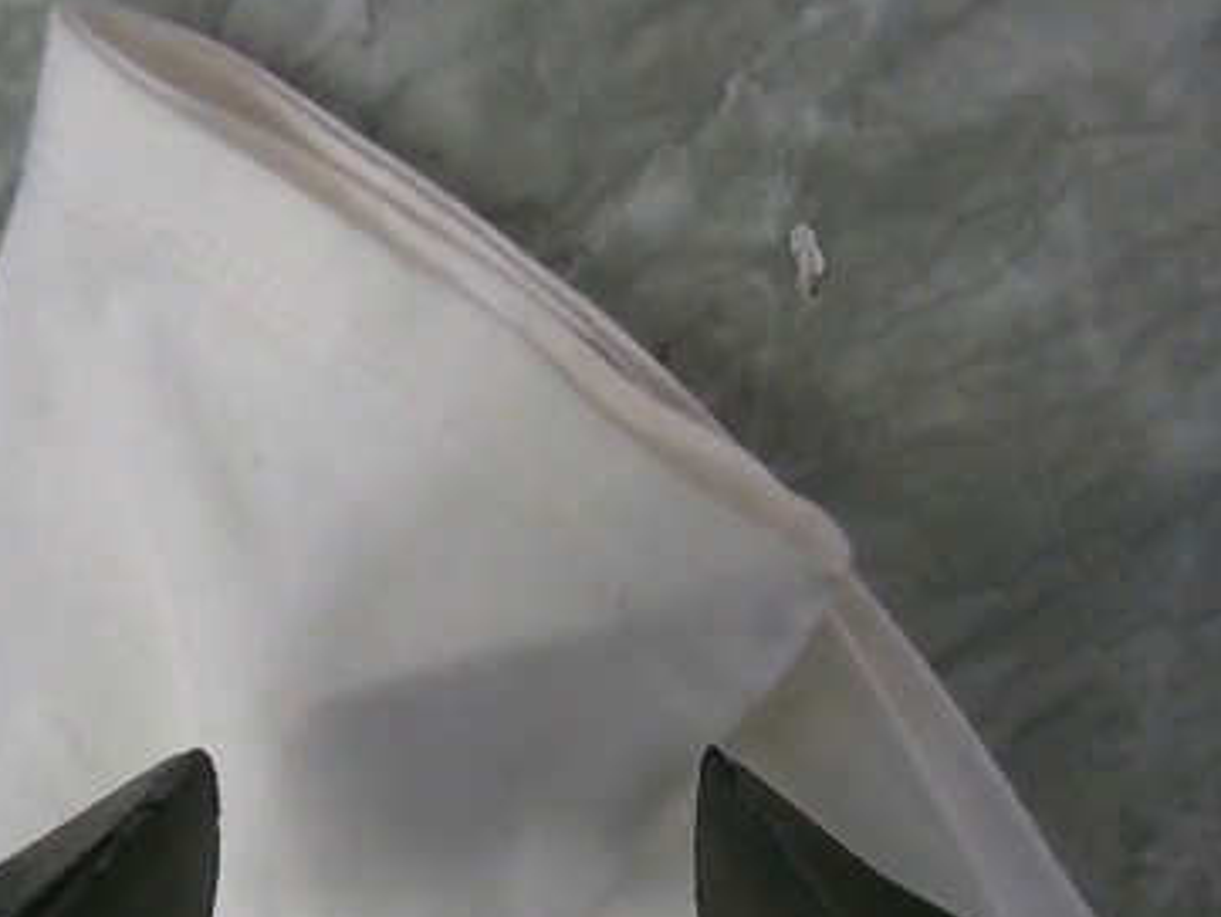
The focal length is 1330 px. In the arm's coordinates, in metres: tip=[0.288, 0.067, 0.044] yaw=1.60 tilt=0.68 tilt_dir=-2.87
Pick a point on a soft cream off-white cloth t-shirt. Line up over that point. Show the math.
Soft cream off-white cloth t-shirt: at (370, 502)
Spot straight below the gripper: (500, 723)
Offset right in the picture ≈ -0.017 m
Offset up in the picture ≈ 0.030 m
Picture right, in the arm's axes = (cos(yaw), sin(yaw)) = (cos(1.60), sin(1.60)) = (-0.029, 1.000)
Picture up, in the arm's axes = (-sin(yaw), cos(yaw)) = (-1.000, -0.029)
Move = offset right × picture right + offset up × picture up = -0.017 × (-0.029, 1.000) + 0.030 × (-1.000, -0.029) = (-0.030, -0.018) m
Target = tip + move = (0.288, 0.067) + (-0.030, -0.018) = (0.258, 0.049) m
Distance to move = √((-0.030)² + (-0.018)²) = 0.035 m
Lined up to begin with (within 0.02 m)? 0.035 ≥ 0.02, so no
